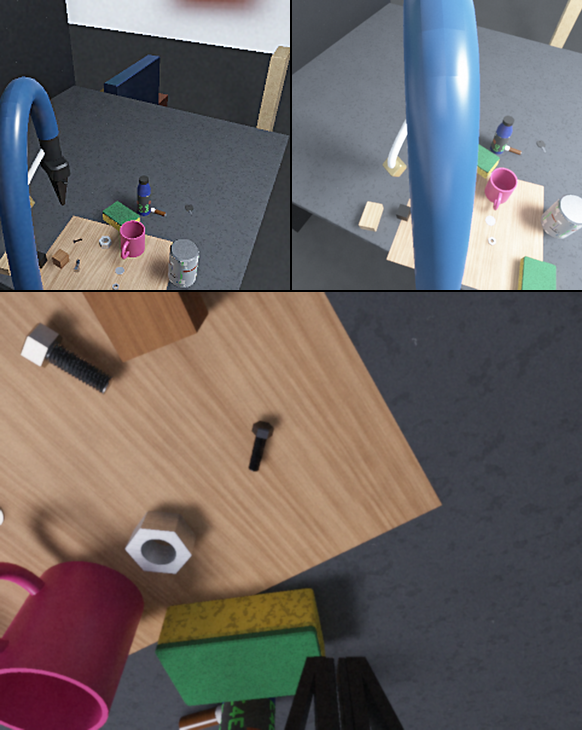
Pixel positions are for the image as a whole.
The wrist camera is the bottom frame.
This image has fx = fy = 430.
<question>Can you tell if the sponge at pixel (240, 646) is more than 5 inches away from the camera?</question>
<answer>Yes.</answer>
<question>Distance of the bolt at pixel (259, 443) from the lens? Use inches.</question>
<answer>8.5 inches.</answer>
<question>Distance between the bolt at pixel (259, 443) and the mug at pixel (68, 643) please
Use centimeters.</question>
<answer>14.7 centimeters.</answer>
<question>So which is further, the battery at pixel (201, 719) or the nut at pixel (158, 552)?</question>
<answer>The battery.</answer>
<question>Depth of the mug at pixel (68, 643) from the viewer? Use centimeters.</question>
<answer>22.7 centimeters.</answer>
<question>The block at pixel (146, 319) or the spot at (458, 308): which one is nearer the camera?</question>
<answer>The block at pixel (146, 319).</answer>
